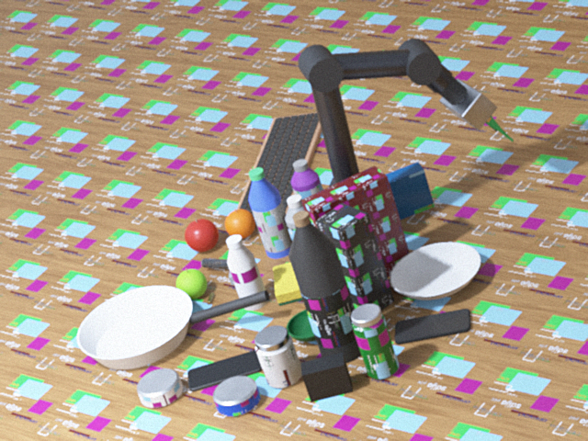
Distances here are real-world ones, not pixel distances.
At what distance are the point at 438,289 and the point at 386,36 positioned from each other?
114.1 centimetres

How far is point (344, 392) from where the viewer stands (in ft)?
12.147

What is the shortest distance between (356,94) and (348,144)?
2.414ft

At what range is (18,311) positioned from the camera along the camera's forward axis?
167.95 inches

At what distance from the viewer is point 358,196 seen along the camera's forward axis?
388.7 cm

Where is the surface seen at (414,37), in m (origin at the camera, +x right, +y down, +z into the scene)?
(0.289, -0.439, 4.834)

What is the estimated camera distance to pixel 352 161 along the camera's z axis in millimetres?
3971

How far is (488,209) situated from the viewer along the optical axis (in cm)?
410.2

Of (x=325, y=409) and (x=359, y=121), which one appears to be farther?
(x=359, y=121)

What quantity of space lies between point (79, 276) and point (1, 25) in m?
1.462

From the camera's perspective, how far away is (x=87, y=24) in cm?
542.4

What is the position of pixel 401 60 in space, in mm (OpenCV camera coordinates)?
(209, -310, 3906)

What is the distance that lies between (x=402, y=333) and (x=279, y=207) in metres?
0.457

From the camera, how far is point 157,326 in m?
4.062

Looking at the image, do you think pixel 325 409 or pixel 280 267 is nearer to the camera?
pixel 325 409

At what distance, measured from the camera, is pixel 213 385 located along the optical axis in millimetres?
3838

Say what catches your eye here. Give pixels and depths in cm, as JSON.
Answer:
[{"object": "pan", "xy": [147, 324], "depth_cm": 407.8}, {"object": "phone", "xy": [223, 370], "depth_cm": 386.0}]

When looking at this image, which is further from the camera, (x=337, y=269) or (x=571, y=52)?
(x=571, y=52)
